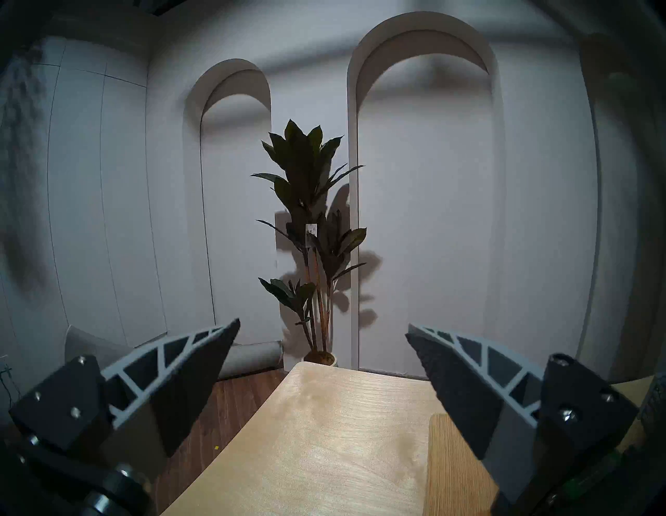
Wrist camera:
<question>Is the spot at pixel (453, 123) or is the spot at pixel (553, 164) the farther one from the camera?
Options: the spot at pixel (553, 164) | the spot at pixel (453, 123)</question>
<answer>the spot at pixel (453, 123)</answer>
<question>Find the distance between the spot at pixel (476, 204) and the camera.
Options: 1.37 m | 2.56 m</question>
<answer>1.37 m</answer>
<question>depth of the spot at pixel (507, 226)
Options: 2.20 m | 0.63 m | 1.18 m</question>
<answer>1.18 m</answer>
